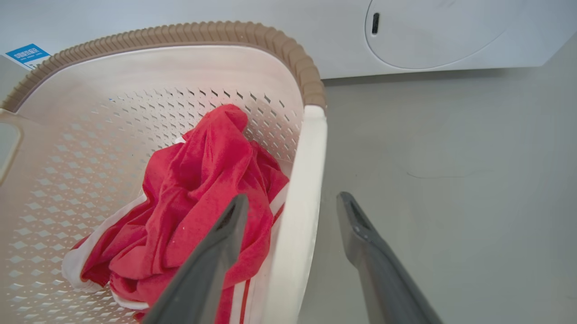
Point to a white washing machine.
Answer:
[405,35]

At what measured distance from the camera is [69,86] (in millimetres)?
192
